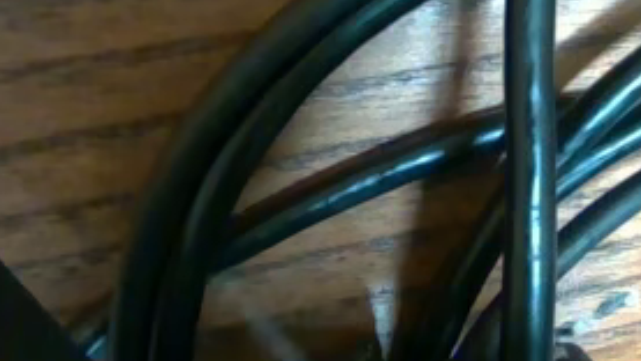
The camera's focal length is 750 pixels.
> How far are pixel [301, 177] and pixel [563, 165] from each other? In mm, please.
Roughly 30 millimetres
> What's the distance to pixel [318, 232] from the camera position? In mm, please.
Roughly 91 millimetres
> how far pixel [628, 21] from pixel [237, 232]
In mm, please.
Roughly 52 millimetres
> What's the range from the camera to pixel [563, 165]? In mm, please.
Roughly 85 millimetres
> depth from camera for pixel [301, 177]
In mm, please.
Roughly 88 millimetres
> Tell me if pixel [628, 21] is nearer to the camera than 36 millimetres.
No
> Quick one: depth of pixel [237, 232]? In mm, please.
Roughly 89 millimetres
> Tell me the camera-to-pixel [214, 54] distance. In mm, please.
Roughly 82 millimetres
